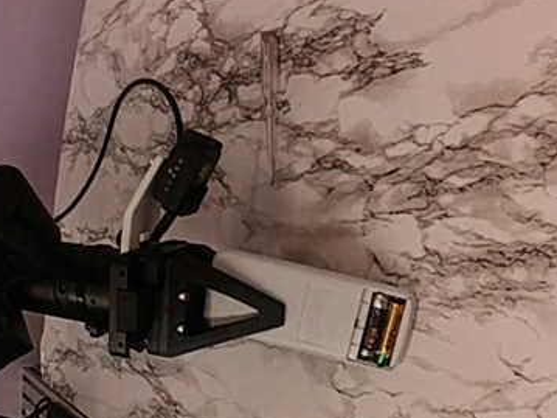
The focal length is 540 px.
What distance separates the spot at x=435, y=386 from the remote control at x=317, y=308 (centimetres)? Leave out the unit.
9.0
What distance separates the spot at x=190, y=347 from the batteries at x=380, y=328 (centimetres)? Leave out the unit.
12.1
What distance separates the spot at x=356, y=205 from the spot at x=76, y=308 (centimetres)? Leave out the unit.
20.6
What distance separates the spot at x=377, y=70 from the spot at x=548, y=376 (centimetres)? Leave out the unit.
23.2
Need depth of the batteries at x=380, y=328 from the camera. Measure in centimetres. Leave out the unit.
32.4
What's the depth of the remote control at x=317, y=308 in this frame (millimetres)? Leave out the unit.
330
